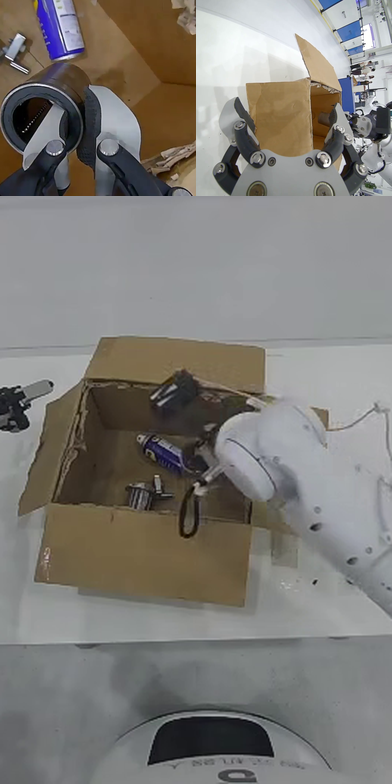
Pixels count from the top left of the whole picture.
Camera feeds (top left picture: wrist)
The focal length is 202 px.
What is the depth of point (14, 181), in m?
0.08
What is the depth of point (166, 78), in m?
0.26
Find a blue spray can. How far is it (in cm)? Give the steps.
Pixel: (56, 13)
Endpoints: (35, 12), (73, 2)
Apparent size = sqrt((73 - 35)**2 + (12 - 2)**2) = 39 px
Real size ~ 4.4 cm
Depth = focal length * real size / apparent size = 202 * 4.4 / 39 = 22.8 cm
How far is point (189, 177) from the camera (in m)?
0.14
